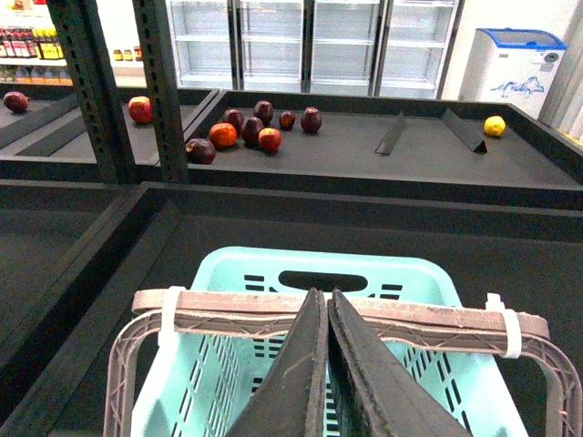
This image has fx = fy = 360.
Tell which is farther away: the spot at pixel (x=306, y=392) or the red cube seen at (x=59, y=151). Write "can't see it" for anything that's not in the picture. can't see it
What distance separates the spot at pixel (x=127, y=368) from the spot at pixel (x=526, y=143)? ~57.1 inches
Looking at this photo, what's the depth of the mint basket seen at (x=273, y=261)? Write "can't see it" for anything that's not in the picture. ~16.8 inches
Can you tell how far the spot at pixel (x=252, y=155) is from the camera? ~45.4 inches
